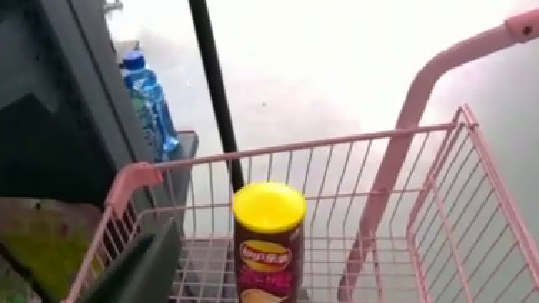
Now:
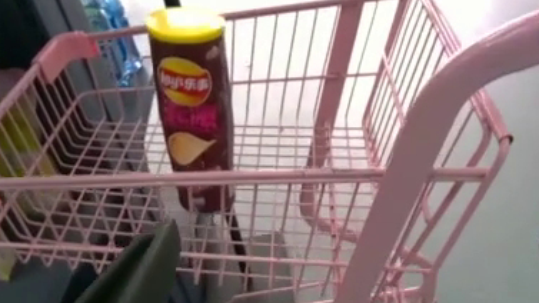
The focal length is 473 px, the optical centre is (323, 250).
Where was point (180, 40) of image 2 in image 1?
[267, 231]
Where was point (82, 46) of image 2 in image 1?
[146, 176]
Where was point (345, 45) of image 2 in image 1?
[393, 167]
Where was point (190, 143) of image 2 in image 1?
[264, 298]
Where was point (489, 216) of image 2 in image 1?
[509, 272]
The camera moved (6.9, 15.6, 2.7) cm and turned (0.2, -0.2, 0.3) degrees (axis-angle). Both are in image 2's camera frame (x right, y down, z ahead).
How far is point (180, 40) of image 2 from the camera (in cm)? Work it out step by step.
Same point in image 1: (267, 231)
Lens distortion: small
Without the rotation = (267, 231) rotated by (-0.2, 0.2, -0.3) degrees = (269, 233)
Shift in y = 233 − 40 = 193 px
Pixels from centre = 233 − 250 = -17 px
Depth = (focal length × move down − pixels from centre × move ahead) / shift = (473 × 15.6 − (-17) × 2.7) / 193 = (7378.8 − (-45.9)) / 193 = 7424.7 / 193 = 38.5 cm
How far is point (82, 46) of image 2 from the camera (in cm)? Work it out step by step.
Same point in image 1: (146, 176)
Lens distortion: small
Without the rotation = (146, 176) rotated by (-0.2, 0.2, -0.3) degrees = (148, 179)
Shift in y = 179 − 46 = 133 px
Pixels from centre = 179 − 250 = -71 px
Depth = (focal length × move down − pixels from centre × move ahead) / shift = (473 × 15.6 − (-71) × 2.7) / 133 = (7378.8 − (-191.7)) / 133 = 7570.5 / 133 = 56.9 cm
